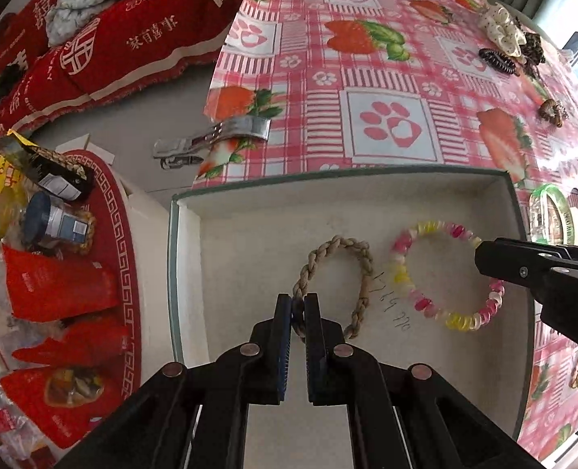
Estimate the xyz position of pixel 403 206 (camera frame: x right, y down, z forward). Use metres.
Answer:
(0.069, -0.017, 0.139)

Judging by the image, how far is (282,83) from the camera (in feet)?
0.59

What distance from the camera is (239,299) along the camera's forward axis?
0.461 ft

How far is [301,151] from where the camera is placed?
0.538 feet

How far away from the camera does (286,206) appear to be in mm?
143

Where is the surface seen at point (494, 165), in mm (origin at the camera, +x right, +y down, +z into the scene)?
(169, -58, 148)

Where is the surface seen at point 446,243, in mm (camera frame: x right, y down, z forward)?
(98, 6, 134)

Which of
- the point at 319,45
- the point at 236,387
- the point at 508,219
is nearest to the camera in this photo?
the point at 236,387

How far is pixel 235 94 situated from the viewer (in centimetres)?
17.8

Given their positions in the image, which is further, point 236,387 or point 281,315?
point 281,315

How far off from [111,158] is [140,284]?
0.78 metres

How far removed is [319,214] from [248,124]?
0.279 feet

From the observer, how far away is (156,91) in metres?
0.86

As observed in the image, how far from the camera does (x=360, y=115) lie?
0.542ft

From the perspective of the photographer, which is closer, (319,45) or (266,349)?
(266,349)

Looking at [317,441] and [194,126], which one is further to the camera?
[194,126]

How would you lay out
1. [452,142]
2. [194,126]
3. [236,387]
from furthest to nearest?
[194,126]
[452,142]
[236,387]

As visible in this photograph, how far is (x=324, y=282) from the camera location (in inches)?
5.38

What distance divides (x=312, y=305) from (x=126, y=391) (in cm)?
45.4

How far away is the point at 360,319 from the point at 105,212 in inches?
19.26

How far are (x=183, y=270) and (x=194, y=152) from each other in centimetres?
10.2

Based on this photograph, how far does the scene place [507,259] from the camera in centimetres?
8.6

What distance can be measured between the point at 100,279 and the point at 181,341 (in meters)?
0.34
